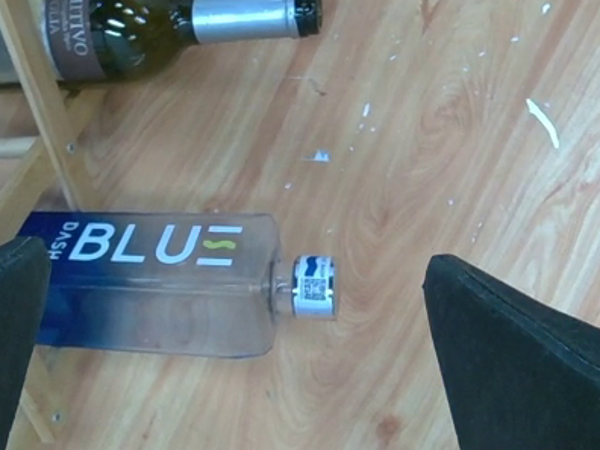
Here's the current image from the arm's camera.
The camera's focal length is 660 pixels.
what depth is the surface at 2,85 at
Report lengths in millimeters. 372 millimeters
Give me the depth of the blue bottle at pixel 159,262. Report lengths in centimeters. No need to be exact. 34 centimeters
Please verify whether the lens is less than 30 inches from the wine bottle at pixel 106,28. Yes
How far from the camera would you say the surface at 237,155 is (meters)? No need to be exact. 0.44 meters
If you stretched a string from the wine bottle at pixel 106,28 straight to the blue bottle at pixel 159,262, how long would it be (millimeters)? 132 millimeters
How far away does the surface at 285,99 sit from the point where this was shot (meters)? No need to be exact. 0.44 meters
